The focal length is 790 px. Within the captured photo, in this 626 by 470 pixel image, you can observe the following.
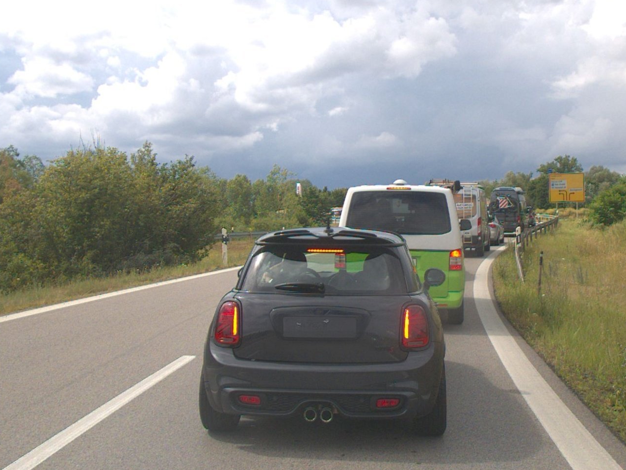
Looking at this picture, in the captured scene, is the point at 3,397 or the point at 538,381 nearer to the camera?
the point at 3,397

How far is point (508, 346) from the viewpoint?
9.32m

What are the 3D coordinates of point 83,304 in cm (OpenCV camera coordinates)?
(-397, 114, 1400)

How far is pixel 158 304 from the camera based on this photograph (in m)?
14.0

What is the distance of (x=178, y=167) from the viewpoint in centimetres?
3427

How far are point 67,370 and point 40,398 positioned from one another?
107cm

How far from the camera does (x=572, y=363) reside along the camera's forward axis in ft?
27.2

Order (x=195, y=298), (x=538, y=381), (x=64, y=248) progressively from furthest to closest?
(x=64, y=248), (x=195, y=298), (x=538, y=381)

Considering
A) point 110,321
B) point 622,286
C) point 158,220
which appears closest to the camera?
point 110,321

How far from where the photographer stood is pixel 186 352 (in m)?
9.07

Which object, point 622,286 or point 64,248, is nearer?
point 622,286

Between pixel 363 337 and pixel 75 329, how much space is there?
261 inches

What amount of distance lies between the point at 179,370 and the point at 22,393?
5.07ft

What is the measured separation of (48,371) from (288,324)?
3660mm

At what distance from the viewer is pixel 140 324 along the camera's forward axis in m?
11.5

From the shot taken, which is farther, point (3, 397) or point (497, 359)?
point (497, 359)

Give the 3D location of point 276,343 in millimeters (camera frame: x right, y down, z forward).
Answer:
(-241, 685, 5295)

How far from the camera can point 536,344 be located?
9820 millimetres

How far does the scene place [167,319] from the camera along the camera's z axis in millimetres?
11813

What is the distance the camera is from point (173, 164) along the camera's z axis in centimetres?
3304

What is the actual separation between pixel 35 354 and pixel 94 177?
20.6 metres

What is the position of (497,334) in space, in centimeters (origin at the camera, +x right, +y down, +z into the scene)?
(241, 125, 1030)

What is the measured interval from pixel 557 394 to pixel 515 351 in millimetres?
2082
